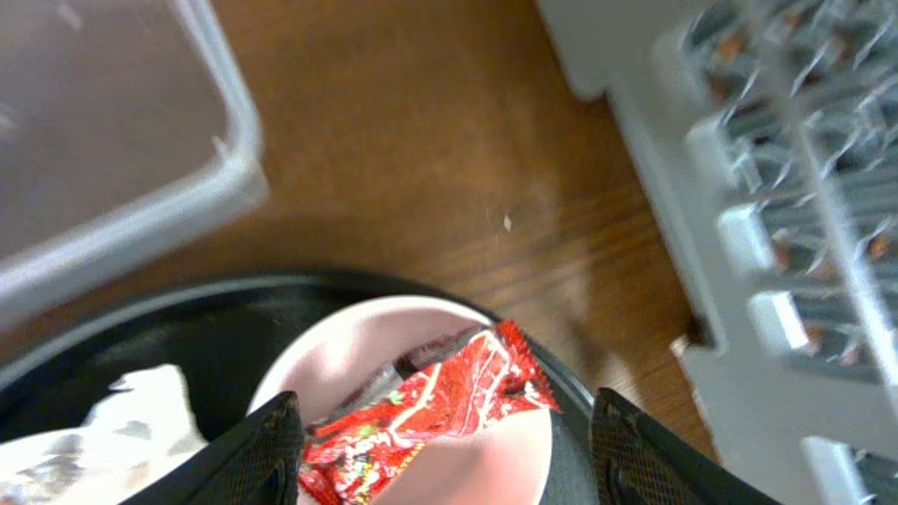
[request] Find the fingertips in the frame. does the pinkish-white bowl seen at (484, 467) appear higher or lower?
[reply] The pinkish-white bowl seen at (484, 467) is lower in the frame.
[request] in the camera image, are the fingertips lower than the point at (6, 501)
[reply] No.
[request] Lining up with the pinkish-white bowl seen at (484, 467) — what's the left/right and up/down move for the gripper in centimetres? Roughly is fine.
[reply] Depth aside, aligning with the pinkish-white bowl needs a move of 2 cm to the right and 11 cm down.
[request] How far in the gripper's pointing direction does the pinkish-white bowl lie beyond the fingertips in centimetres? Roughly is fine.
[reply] Along the tool axis, the pinkish-white bowl sits beyond the tool tip by 7 cm.
